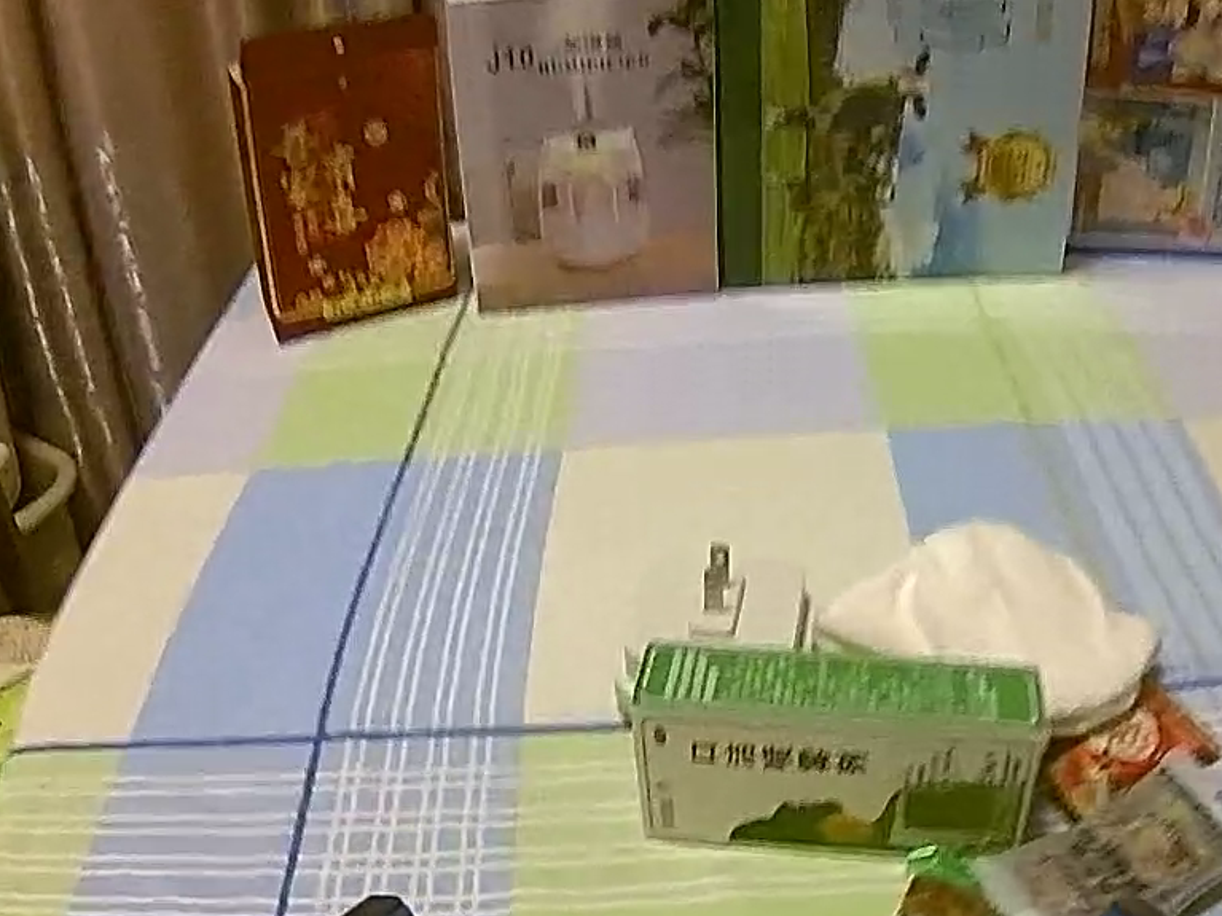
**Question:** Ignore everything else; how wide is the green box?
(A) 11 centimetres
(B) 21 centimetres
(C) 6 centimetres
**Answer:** C

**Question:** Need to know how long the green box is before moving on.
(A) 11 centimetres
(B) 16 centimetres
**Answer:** A

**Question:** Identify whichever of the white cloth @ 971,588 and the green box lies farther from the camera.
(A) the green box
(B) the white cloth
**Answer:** B

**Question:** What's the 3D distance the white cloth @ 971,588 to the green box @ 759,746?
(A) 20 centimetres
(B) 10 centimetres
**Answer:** B

